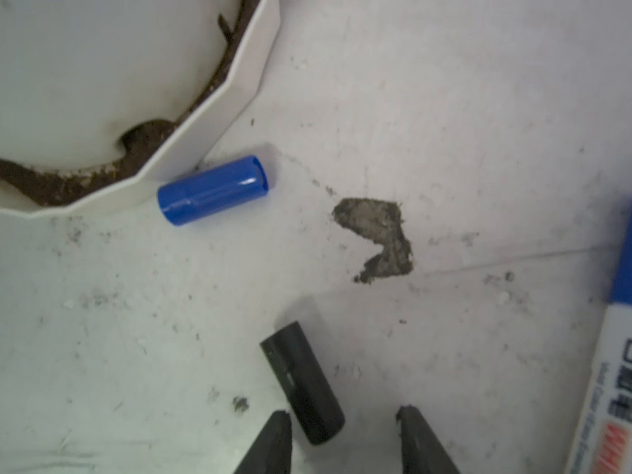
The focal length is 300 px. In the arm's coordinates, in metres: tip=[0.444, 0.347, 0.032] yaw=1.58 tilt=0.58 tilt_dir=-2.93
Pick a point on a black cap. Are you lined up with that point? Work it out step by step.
Black cap: at (303, 394)
Going straight down, the gripper lands at: (338, 423)
Error right in the picture ≈ -0.010 m
Error up in the picture ≈ 0.009 m
Picture right, in the arm's axes = (cos(yaw), sin(yaw)) = (cos(1.58), sin(1.58)) = (-0.009, 1.000)
Picture up, in the arm's axes = (-sin(yaw), cos(yaw)) = (-1.000, -0.009)
Move = error right · picture right + error up · picture up = -0.010 · (-0.009, 1.000) + 0.009 · (-1.000, -0.009) = (-0.009, -0.010) m
Target = tip + move = (0.444, 0.347) + (-0.009, -0.010) = (0.435, 0.337) m
Distance to move = √((-0.009)² + (-0.010)²) = 0.013 m
Lined up (within 0.02 m)? 0.013 < 0.02, so yes
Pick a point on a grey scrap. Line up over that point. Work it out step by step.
Grey scrap: at (376, 237)
Going straight down, the gripper lands at: (338, 423)
Error right in the picture ≈ 0.014 m
Error up in the picture ≈ 0.056 m
Picture right, in the arm's axes = (cos(yaw), sin(yaw)) = (cos(1.58), sin(1.58)) = (-0.009, 1.000)
Picture up, in the arm's axes = (-sin(yaw), cos(yaw)) = (-1.000, -0.009)
Move = error right · picture right + error up · picture up = 0.014 · (-0.009, 1.000) + 0.056 · (-1.000, -0.009) = (-0.056, 0.013) m
Target = tip + move = (0.444, 0.347) + (-0.056, 0.013) = (0.388, 0.360) m
Distance to move = √((-0.056)² + 0.013²) = 0.057 m
Lined up before the move (within 0.02 m)? 0.057 ≥ 0.02, so no
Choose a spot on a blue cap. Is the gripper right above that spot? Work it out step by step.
Blue cap: at (213, 189)
Going straight down, the gripper lands at: (338, 423)
Error right in the picture ≈ -0.039 m
Error up in the picture ≈ 0.070 m
Picture right, in the arm's axes = (cos(yaw), sin(yaw)) = (cos(1.58), sin(1.58)) = (-0.009, 1.000)
Picture up, in the arm's axes = (-sin(yaw), cos(yaw)) = (-1.000, -0.009)
Move = error right · picture right + error up · picture up = -0.039 · (-0.009, 1.000) + 0.070 · (-1.000, -0.009) = (-0.070, -0.040) m
Target = tip + move = (0.444, 0.347) + (-0.070, -0.040) = (0.374, 0.307) m
Distance to move = √((-0.070)² + (-0.040)²) = 0.081 m
Lined up (within 0.02 m)? 0.081 ≥ 0.02, so no
